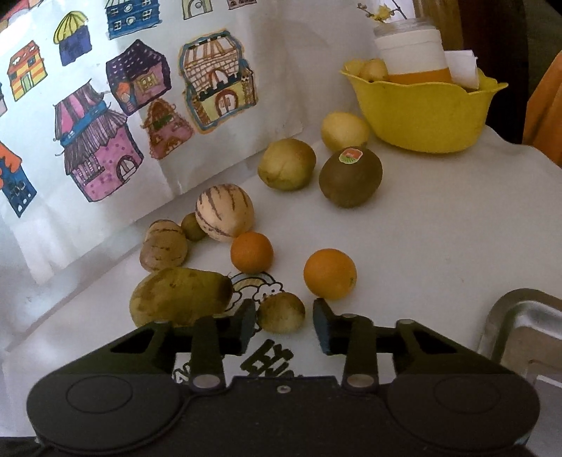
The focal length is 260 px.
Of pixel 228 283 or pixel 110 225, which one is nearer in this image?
pixel 228 283

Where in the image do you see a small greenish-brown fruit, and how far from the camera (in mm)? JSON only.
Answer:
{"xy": [281, 312], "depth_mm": 147}

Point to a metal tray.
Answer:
(523, 327)

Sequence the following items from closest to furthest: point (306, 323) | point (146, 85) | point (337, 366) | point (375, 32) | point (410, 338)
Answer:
point (410, 338) → point (337, 366) → point (306, 323) → point (146, 85) → point (375, 32)

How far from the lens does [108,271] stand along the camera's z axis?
24.8 centimetres

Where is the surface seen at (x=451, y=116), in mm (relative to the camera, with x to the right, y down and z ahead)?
(172, -130, 207)

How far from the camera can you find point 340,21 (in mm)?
265

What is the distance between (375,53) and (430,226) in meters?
0.316

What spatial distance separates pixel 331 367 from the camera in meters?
0.142

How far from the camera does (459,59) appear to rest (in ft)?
0.696

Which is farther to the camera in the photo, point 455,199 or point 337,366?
point 455,199

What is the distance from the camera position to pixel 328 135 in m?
0.290

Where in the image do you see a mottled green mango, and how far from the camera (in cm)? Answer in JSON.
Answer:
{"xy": [181, 296], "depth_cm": 14.8}

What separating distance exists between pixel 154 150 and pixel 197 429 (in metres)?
0.250

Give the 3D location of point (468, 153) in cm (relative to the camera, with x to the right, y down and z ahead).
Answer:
(23.4, -11.3, 26.0)

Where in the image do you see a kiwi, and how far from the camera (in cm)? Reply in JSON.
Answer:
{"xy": [350, 176], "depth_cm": 21.1}

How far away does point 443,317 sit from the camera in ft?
0.467

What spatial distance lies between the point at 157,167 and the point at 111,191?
0.054 m

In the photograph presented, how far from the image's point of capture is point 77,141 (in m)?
0.174

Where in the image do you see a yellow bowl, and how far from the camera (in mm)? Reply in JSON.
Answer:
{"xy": [421, 116], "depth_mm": 222}

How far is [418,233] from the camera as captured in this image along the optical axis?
0.646ft

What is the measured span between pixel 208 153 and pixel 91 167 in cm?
12.6
